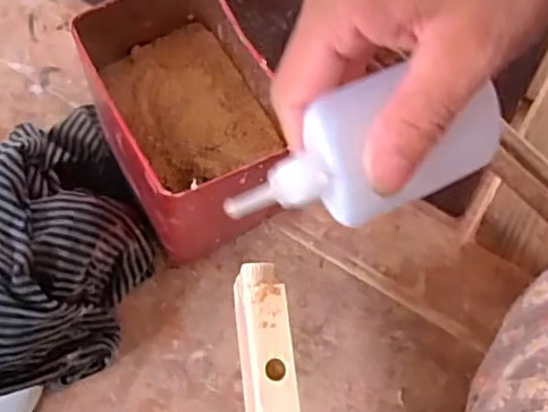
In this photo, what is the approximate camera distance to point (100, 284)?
39.7 centimetres

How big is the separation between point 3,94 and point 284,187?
0.307 metres

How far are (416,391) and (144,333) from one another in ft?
0.585

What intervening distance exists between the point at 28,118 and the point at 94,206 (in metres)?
0.129

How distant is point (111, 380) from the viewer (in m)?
0.414

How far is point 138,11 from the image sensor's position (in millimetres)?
326

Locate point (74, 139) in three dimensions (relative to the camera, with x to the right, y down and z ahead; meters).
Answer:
(-0.133, -0.044, 0.422)

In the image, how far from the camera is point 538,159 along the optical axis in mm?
438

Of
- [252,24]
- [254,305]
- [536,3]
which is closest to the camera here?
[536,3]

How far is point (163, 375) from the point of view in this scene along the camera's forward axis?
0.420 m

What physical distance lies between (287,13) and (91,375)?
29.3 centimetres

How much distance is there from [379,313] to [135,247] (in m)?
0.170

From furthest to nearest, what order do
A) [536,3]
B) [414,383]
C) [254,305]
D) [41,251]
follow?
1. [414,383]
2. [41,251]
3. [254,305]
4. [536,3]

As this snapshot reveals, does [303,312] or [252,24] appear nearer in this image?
[303,312]

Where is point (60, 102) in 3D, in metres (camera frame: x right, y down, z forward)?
(-0.155, -0.075, 0.457)

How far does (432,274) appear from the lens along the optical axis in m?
0.458

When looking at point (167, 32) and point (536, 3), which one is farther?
point (167, 32)

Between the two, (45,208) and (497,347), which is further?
(497,347)

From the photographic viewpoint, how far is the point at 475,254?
462 mm

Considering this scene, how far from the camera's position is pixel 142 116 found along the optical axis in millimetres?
353

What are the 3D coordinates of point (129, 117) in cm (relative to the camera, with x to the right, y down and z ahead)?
(-8.0, -4.9, 35.2)

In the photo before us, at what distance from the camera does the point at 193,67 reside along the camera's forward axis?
360 mm

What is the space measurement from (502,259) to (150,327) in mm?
237
